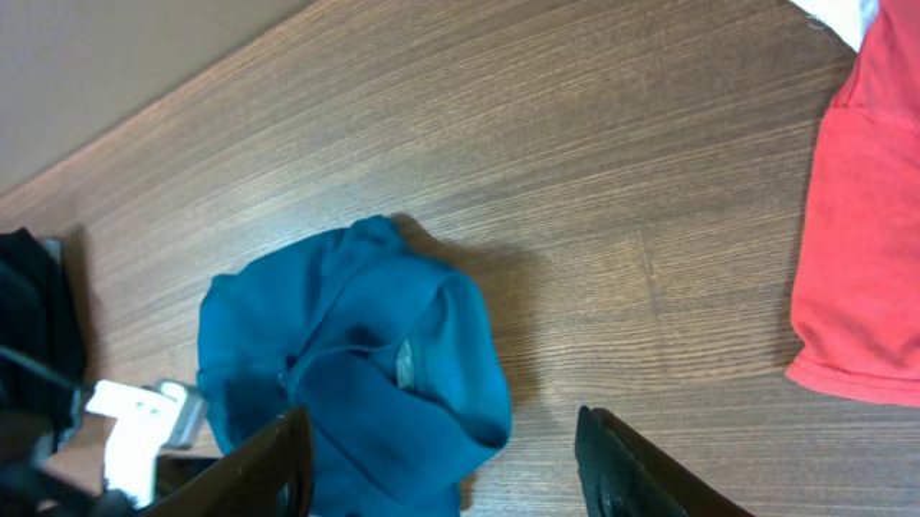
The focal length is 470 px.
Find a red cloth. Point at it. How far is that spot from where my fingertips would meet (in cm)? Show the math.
Where the fingertips would meet: at (454, 428), depth ≈ 9.5 cm
Red cloth: at (857, 280), depth ≈ 25.4 cm
Ahead = object depth - fingertip depth = 25.4 - 9.5 = 15.9 cm
Right of the fingertips ≈ 22.1 cm
Down from the fingertips ≈ -2.2 cm
Total distance = sqrt(ahead^2 + right^2 + down^2) = sqrt(15.9^2 + 22.1^2 + (-2.2)^2) = 27.3 cm
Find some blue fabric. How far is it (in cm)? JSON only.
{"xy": [342, 300], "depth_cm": 33.3}
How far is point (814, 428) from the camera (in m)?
0.263
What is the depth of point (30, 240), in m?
0.538
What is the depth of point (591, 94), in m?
0.323
